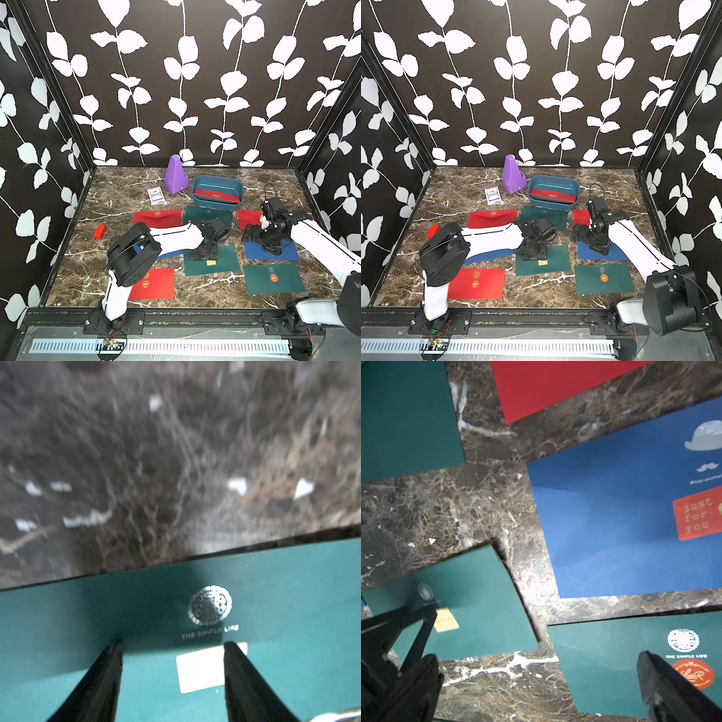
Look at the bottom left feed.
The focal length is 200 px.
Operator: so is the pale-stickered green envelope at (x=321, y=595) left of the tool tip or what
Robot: Nope
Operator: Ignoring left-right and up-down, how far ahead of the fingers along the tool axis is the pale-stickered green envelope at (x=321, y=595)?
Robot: 1.4 cm
